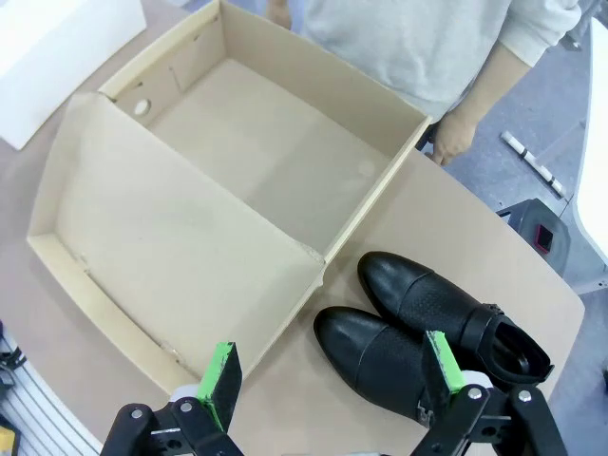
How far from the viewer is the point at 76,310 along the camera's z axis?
0.381 metres

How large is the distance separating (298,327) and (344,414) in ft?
0.402

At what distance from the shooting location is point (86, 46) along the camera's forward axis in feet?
1.391

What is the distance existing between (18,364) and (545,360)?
0.829m

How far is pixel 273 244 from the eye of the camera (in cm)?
30.2

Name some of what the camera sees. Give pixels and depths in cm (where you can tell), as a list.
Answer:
- shoes (419, 329)
- table (399, 229): 44.1 cm

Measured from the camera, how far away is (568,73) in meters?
1.736

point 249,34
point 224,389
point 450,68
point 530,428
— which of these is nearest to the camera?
point 530,428

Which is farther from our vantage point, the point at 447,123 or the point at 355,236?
the point at 447,123

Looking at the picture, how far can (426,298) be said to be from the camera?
0.362 meters

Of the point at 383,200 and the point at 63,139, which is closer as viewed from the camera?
the point at 63,139

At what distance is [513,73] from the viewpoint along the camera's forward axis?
44.3 cm

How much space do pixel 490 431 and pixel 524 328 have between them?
437mm

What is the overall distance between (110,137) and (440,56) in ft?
1.572

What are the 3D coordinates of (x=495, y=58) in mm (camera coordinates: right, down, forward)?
(312, -291, 442)

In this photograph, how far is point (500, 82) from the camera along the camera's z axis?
469mm

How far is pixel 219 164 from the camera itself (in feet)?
1.464

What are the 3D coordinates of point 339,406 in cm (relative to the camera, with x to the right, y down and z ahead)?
(4.4, 20.2, 37.8)
